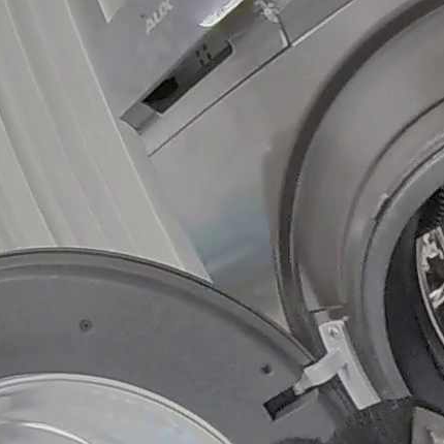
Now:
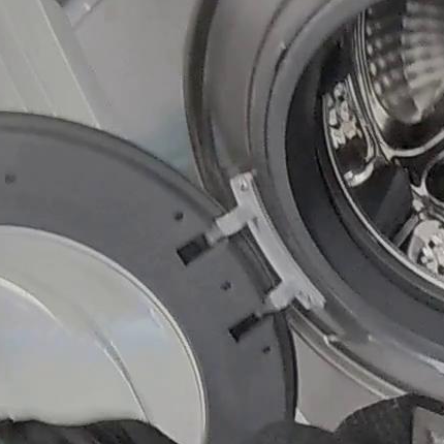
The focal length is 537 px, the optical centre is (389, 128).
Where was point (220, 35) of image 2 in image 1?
[313, 177]
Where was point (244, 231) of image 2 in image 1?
[334, 380]
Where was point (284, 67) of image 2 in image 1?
[386, 218]
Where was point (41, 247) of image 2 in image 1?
[117, 396]
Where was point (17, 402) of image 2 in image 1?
out of view
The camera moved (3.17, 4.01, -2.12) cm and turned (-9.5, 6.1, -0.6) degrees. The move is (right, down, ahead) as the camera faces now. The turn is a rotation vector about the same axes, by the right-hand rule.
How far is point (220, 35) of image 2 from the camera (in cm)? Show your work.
Match in image 1: (313, 177)
Lens distortion: too large to triangulate
Estimated depth ≈ 37.5 cm
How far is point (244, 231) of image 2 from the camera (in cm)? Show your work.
Match in image 1: (334, 380)
Lens distortion: too large to triangulate
Estimated depth ≈ 43.0 cm
